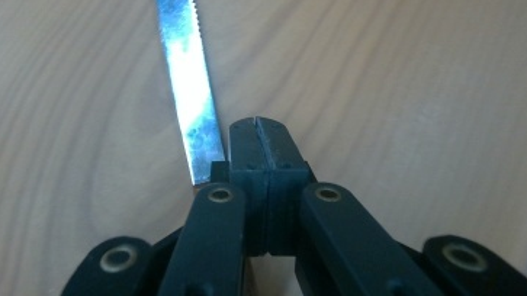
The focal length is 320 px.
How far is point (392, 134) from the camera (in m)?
0.117
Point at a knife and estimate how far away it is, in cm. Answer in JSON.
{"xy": [179, 23], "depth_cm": 12.5}
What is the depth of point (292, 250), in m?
0.078
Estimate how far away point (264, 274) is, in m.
0.096
